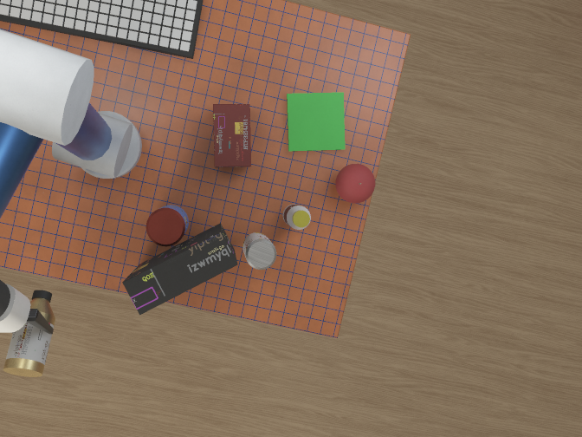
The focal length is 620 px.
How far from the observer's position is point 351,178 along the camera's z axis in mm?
1124

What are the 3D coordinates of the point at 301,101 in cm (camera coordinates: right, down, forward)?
(2.0, -22.1, 116.2)

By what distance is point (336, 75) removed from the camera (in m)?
1.174

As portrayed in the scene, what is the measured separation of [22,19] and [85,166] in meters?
0.331

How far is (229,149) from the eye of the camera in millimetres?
1088

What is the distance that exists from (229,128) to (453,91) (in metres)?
1.205

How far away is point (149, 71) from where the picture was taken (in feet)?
3.718

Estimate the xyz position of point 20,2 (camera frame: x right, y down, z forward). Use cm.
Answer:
(-48.1, -38.4, 108.3)

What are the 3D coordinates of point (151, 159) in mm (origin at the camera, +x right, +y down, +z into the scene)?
(-261, -111, 1144)

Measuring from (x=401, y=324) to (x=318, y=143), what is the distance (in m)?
1.101

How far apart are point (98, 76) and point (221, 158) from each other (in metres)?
0.279

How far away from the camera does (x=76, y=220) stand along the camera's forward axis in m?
1.135

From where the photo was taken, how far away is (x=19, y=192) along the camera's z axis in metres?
1.120

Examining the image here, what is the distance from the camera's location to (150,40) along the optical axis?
1.114 metres

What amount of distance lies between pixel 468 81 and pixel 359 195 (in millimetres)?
1129

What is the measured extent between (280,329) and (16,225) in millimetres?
1098

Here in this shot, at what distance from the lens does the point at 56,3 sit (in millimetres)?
1093

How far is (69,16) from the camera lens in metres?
1.095
